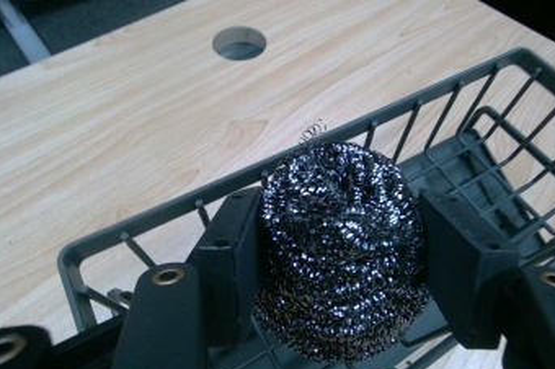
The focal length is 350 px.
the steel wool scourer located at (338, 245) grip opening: 4.2 centimeters
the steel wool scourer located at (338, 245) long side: 6.2 centimeters
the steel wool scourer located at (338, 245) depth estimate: 8.7 centimeters
